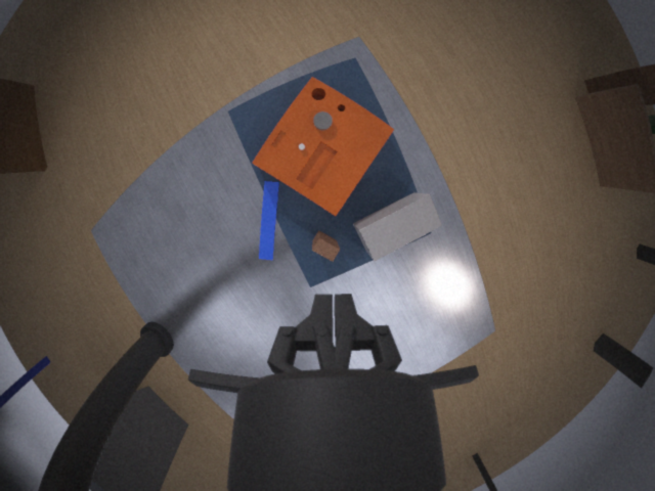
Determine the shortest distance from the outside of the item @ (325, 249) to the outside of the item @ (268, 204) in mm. 69
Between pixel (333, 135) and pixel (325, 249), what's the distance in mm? 177
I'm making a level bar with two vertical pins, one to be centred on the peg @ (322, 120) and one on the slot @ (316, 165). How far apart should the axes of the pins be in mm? 71
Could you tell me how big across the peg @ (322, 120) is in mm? 29
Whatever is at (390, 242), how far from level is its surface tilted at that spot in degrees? 0
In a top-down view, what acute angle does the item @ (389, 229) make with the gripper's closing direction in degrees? 27
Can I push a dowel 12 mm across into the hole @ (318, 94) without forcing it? Yes
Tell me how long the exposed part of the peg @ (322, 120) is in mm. 9
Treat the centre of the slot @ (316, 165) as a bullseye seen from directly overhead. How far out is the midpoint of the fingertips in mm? 91
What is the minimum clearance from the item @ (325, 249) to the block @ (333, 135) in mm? 39
